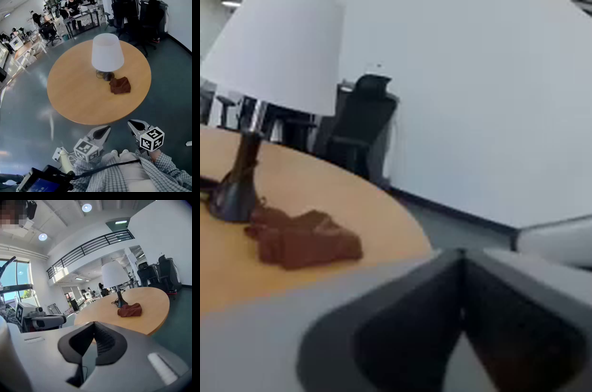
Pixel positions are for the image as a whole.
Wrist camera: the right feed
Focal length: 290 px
Prompt: Depth check: which is nearer the camera, the lamp at pixel (277, 50) or the cloth at pixel (301, 238)?
Response: lamp

Prompt: Depth of pixel (576, 18) from the viewer (m)? Leave out the unit.
Response: 1.943

Prompt: From where this photo was taken, how far away is pixel (297, 63) (m)? Leave out the unit.
Response: 0.326

Prompt: From the cloth at pixel (301, 238), how far is the lamp at pixel (277, 50) (m)? Leave out the unit.
Response: 0.238

Prompt: Report the depth value at pixel (480, 198). Give it in m. Leave out the unit.
Response: 2.657

